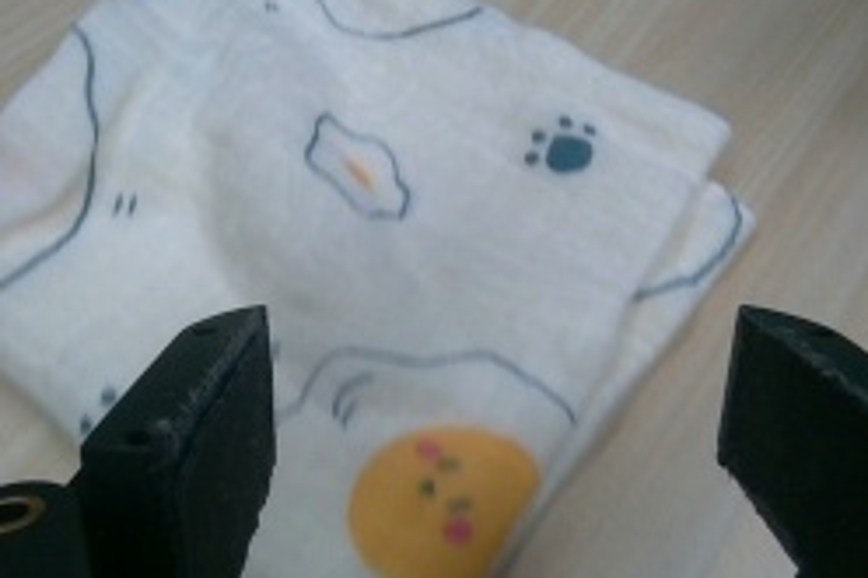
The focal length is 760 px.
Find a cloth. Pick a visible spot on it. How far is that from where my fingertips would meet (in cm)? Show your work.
Where the fingertips would meet: pixel (503, 355), depth ~ 11.2 cm
Cloth: pixel (358, 260), depth ~ 16.1 cm
Forward = object depth - fingertip depth = 16.1 - 11.2 = 4.9 cm
Right of the fingertips ~ -2.6 cm
Down from the fingertips ~ -1.7 cm
Distance = sqrt(forward**2 + right**2 + down**2) = sqrt(4.9**2 + (-2.6)**2 + (-1.7)**2) = 5.8 cm
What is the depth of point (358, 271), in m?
0.160
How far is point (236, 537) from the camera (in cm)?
8.5
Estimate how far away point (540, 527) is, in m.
0.147
